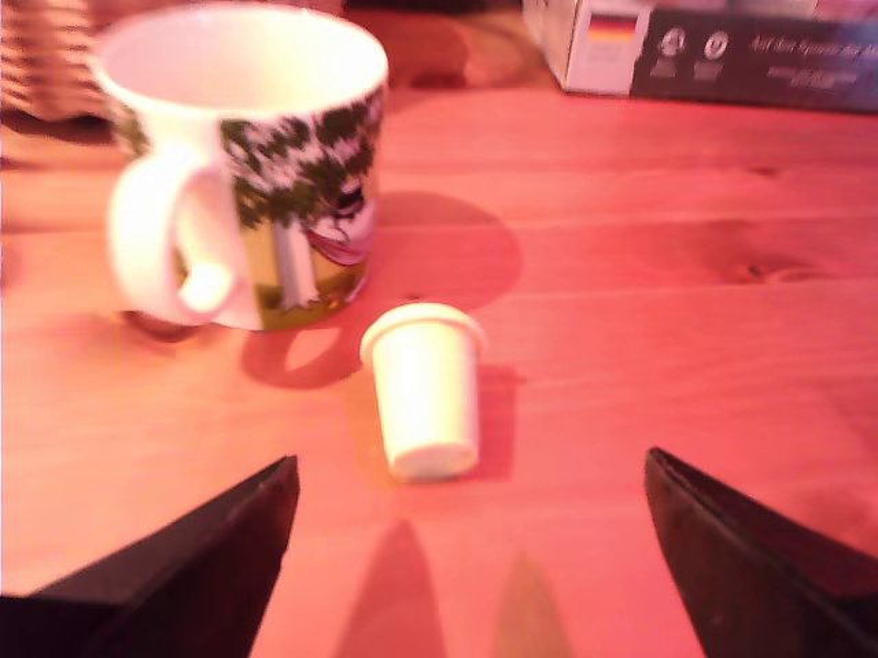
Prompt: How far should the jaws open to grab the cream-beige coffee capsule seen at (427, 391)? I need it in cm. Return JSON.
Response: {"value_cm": 2.7}

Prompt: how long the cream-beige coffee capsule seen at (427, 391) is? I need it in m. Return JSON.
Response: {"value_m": 0.049}

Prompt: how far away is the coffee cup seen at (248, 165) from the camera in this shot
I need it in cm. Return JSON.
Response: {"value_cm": 16.1}

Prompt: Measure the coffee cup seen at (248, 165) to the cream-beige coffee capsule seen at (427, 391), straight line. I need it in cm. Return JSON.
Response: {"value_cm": 7.5}

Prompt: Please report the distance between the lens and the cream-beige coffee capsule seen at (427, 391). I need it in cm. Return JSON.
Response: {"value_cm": 16.0}

